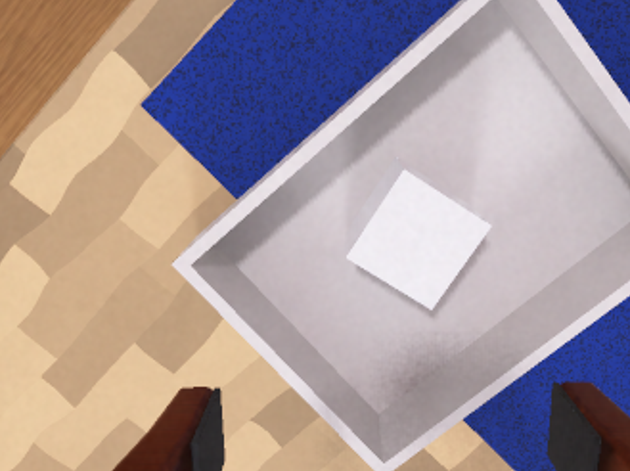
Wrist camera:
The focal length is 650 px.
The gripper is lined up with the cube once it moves 2.9 centimetres to the right and 0.8 centimetres up.
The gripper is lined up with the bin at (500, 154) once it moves 8.5 centimetres to the right and 4.5 centimetres up.
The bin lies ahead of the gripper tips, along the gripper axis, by 24.9 centimetres.
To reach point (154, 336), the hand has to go left.
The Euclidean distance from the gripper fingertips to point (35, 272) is 33.0 centimetres.
